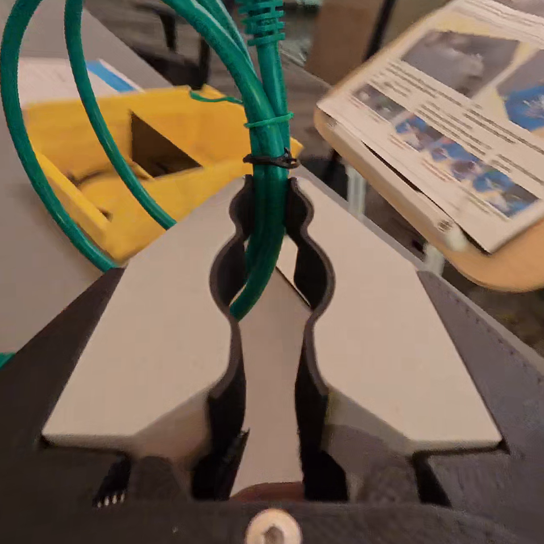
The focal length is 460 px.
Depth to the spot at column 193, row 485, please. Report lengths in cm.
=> 35.4
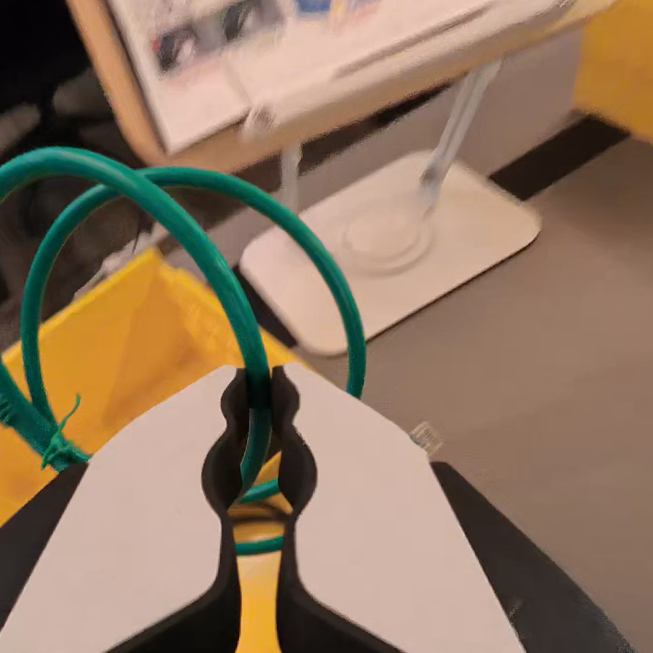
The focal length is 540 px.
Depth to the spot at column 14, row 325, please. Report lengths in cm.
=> 155.4
